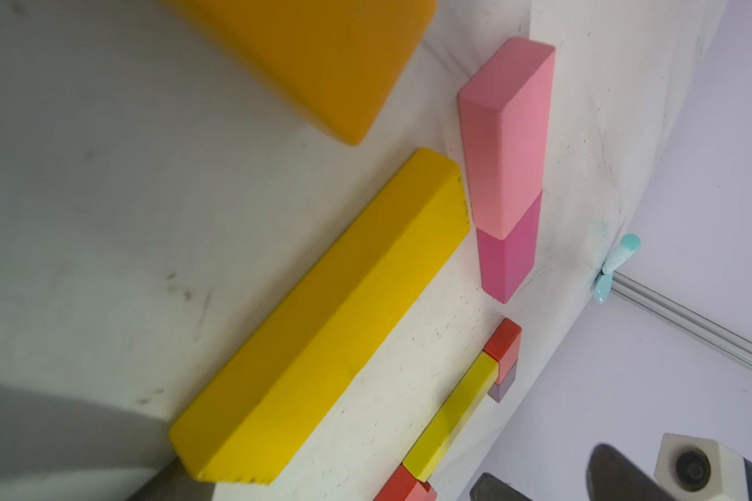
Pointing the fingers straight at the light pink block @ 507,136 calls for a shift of 1.2 inches right and 2.6 inches up.
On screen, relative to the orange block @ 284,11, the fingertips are lower.
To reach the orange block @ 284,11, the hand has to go left.
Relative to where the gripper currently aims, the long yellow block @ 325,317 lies 0.7 inches left and 1.4 inches up.
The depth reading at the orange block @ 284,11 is 1.9 inches.
